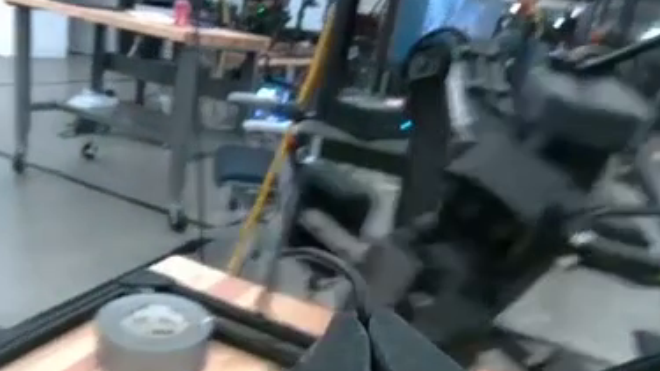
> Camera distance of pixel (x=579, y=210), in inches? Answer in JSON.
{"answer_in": 10.8}
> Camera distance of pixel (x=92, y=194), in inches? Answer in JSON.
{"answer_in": 126.5}
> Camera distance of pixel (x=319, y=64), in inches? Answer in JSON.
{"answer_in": 45.9}
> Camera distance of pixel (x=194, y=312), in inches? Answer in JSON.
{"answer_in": 29.2}
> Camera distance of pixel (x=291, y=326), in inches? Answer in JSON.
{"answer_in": 32.1}
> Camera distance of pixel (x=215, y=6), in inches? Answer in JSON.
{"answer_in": 157.1}
